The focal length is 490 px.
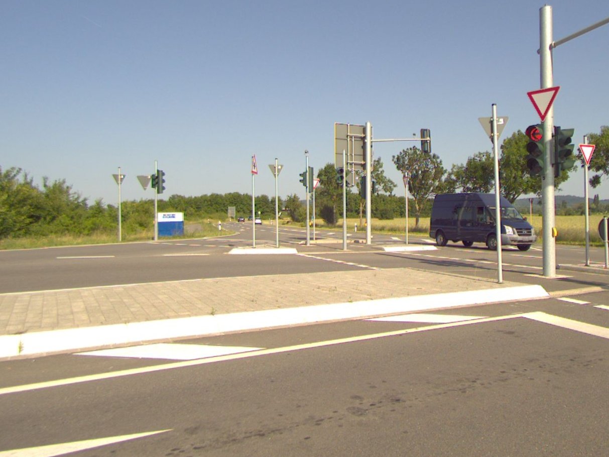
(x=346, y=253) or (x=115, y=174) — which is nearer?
(x=346, y=253)

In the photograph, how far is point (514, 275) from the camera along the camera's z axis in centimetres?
1040

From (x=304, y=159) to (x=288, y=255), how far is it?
8.10 metres

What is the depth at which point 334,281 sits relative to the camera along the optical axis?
8.70m

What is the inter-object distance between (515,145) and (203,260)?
116 ft

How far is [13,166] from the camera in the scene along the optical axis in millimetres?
35630

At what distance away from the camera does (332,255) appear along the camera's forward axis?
51.8 feet

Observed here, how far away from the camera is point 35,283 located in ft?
31.2

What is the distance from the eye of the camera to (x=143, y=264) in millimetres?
12503

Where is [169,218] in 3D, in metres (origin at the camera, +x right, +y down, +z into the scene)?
(-7.93, -0.59, 30.02)

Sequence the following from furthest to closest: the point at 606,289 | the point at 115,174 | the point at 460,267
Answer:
1. the point at 115,174
2. the point at 460,267
3. the point at 606,289

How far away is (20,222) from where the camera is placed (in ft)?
123

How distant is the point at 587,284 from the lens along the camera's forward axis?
924 centimetres

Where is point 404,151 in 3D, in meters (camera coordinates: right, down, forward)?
(11.73, -8.53, 56.43)

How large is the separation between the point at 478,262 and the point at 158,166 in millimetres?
17704

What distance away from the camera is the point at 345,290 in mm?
7956

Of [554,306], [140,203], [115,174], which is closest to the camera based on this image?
[554,306]

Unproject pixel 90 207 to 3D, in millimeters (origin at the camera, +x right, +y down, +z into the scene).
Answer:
(-17734, -1699, 42520)

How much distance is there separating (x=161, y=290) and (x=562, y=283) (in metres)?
7.28

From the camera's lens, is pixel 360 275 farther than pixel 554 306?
Yes

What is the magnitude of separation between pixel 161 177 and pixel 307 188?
310 inches

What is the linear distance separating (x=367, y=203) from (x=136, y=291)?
61.4 feet
